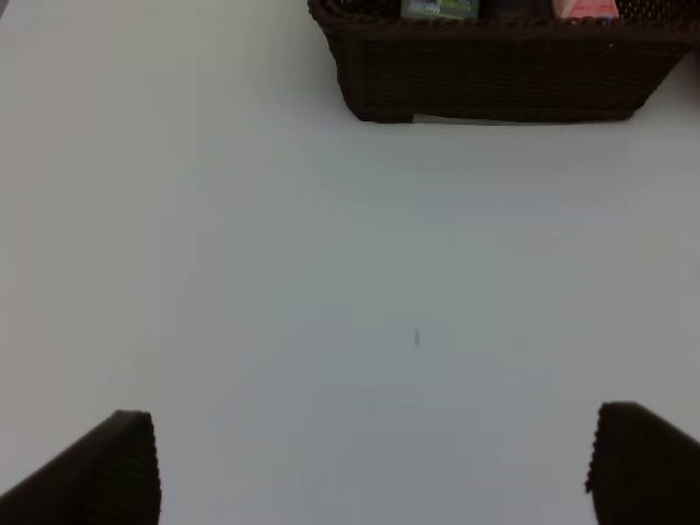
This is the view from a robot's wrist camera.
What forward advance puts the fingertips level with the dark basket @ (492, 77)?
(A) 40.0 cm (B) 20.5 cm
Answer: (A) 40.0 cm
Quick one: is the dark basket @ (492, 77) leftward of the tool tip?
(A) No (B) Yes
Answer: (A) No
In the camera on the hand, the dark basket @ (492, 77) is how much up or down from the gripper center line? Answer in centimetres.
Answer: 1.2 cm up.
